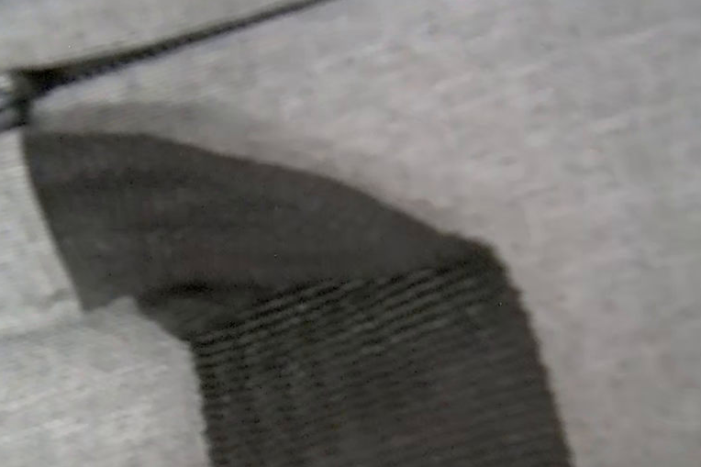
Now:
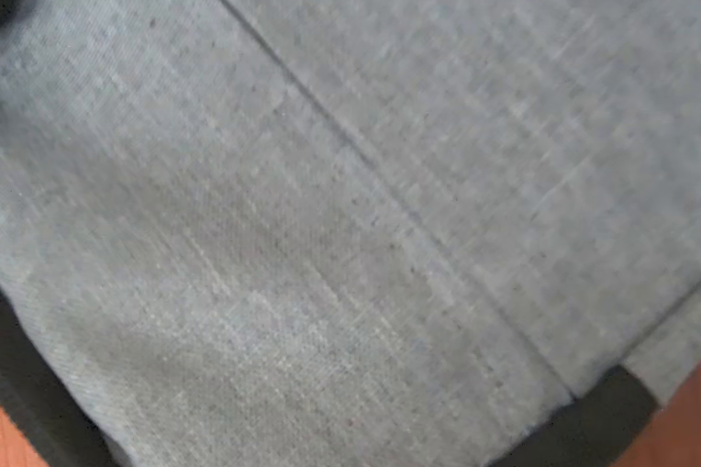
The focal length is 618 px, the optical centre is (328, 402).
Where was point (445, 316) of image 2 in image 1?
out of view
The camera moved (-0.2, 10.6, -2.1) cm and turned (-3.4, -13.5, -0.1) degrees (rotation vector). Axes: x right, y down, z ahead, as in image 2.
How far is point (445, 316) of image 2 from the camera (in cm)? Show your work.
Same point in image 1: out of view, so can't triangulate
Depth by eye ≈ 10.5 cm
